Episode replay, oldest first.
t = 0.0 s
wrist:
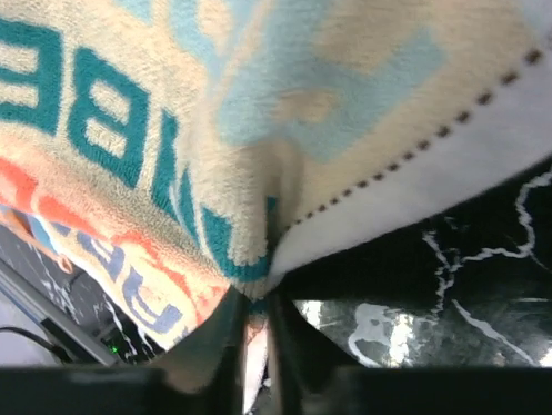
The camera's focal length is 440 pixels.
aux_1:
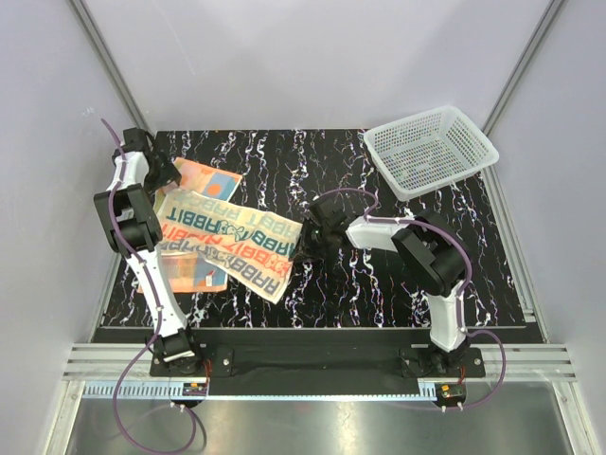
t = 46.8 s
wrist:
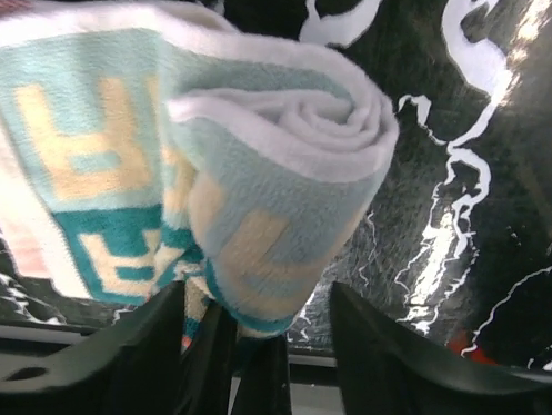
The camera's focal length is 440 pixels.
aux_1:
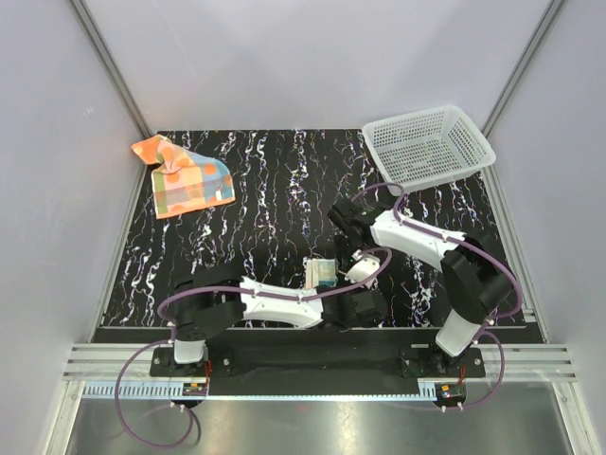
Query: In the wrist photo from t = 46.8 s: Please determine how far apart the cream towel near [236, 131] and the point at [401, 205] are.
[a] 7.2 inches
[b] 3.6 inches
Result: [b] 3.6 inches
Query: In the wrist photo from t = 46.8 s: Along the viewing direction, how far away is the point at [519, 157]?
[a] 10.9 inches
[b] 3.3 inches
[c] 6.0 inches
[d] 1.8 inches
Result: [c] 6.0 inches
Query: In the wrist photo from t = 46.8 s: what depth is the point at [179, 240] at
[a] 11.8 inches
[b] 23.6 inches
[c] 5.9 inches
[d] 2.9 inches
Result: [c] 5.9 inches
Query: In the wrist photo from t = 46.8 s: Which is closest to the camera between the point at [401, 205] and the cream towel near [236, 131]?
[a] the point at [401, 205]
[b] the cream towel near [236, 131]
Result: [b] the cream towel near [236, 131]
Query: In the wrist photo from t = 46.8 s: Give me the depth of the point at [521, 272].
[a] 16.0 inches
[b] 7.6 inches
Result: [b] 7.6 inches
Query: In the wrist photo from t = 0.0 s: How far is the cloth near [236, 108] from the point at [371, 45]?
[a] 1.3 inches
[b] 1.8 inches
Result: [a] 1.3 inches
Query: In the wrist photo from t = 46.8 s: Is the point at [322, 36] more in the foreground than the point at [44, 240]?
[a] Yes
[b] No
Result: [a] Yes
